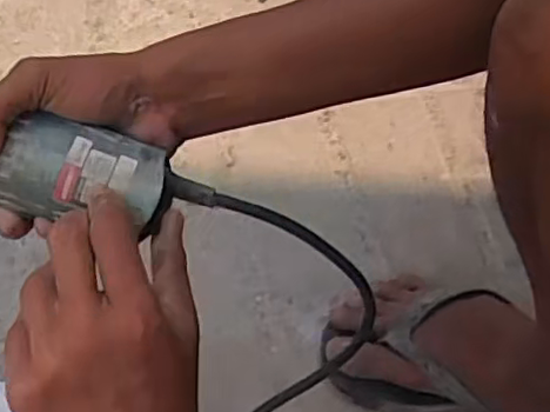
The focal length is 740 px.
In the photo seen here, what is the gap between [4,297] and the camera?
616 millimetres

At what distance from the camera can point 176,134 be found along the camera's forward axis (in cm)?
41.6

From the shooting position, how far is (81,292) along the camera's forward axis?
32.4 cm

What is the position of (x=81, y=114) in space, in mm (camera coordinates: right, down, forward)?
(-103, -48, 381)

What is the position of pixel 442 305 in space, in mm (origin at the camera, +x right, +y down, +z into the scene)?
(134, 79, 638)

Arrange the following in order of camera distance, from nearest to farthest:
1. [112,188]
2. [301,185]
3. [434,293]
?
[112,188]
[434,293]
[301,185]

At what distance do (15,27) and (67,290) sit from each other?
0.534 metres

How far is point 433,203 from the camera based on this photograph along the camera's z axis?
73.7 centimetres

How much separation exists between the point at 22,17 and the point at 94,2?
0.268 feet

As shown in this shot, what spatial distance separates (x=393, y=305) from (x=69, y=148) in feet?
1.184

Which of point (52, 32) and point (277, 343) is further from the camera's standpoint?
point (52, 32)

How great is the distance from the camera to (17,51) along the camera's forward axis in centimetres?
74.6

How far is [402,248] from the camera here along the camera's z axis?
71.0 cm

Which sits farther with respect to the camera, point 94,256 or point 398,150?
point 398,150

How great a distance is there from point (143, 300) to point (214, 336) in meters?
0.320

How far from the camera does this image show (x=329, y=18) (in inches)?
16.95

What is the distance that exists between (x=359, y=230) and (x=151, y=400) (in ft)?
1.319

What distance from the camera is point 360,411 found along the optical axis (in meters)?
0.627

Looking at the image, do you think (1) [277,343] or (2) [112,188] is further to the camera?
(1) [277,343]

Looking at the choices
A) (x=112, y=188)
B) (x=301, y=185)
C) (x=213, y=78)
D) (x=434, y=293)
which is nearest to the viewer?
(x=112, y=188)

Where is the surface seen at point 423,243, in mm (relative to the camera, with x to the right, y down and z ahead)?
(135, 32, 716)

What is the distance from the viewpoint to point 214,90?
1.351ft

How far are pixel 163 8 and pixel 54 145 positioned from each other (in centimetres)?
46.9
